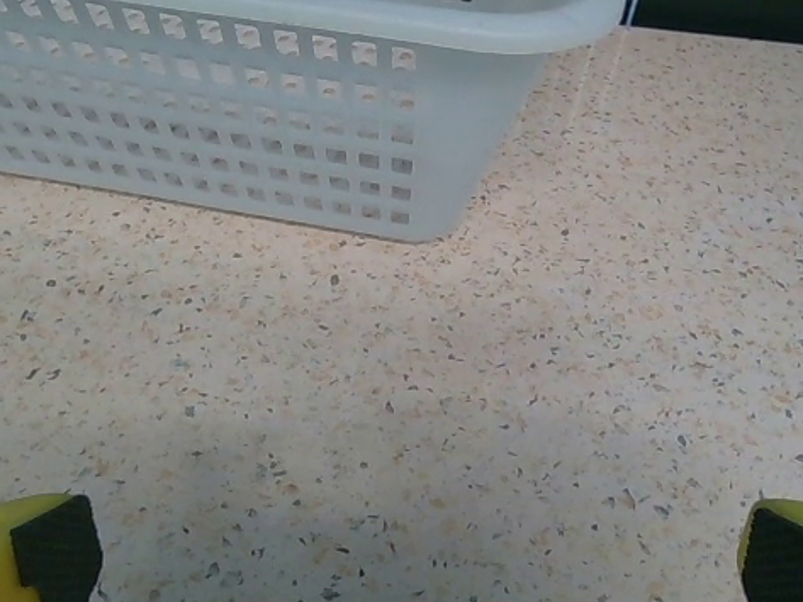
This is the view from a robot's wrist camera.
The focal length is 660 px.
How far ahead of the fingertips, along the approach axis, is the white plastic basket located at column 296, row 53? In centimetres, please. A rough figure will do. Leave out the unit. 13
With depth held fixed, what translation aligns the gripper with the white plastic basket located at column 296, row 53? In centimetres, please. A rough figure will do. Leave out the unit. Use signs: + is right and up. [-3, 5]
